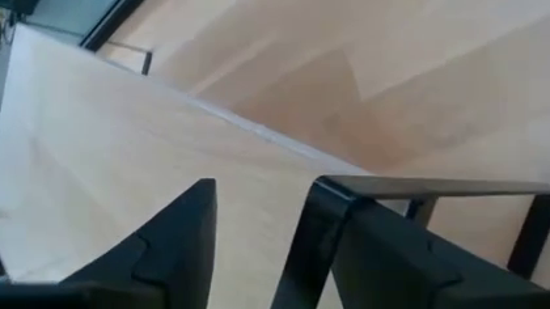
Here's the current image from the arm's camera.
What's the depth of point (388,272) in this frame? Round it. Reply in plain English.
Roughly 7 cm from the viewpoint.
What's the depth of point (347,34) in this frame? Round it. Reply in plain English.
Roughly 30 cm from the viewpoint.
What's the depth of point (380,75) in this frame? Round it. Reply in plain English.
Roughly 29 cm from the viewpoint.
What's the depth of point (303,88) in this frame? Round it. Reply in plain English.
Roughly 33 cm from the viewpoint.
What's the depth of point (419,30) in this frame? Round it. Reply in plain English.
Roughly 27 cm from the viewpoint.
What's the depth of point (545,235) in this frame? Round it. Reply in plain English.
Roughly 22 cm from the viewpoint.
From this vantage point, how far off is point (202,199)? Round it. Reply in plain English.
The camera is 9 cm from point (202,199).
